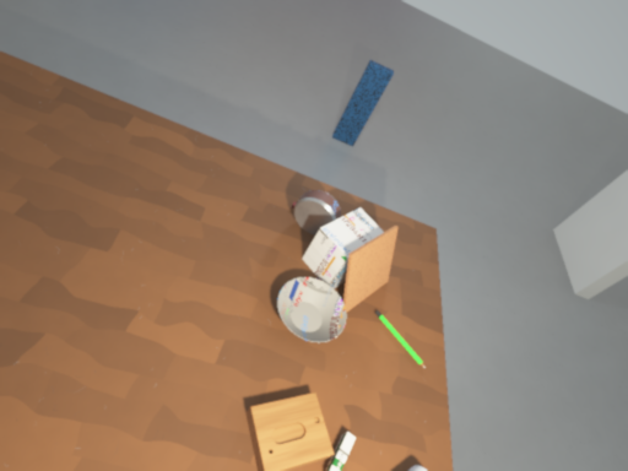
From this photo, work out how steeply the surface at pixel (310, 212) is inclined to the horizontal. 90°
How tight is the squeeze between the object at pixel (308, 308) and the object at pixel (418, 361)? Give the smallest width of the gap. 7.9 centimetres
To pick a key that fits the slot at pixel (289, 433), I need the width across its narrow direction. 2.0 centimetres
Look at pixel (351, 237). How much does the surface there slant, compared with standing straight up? 90°
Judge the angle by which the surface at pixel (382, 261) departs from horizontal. 65°
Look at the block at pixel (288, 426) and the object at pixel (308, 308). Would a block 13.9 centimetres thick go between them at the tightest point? no
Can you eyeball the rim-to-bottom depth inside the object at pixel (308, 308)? 2.9 centimetres
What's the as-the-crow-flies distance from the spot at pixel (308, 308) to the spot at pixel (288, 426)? 19.6 centimetres
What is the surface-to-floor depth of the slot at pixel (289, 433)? 0.5 centimetres
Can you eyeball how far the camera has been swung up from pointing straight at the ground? 45°
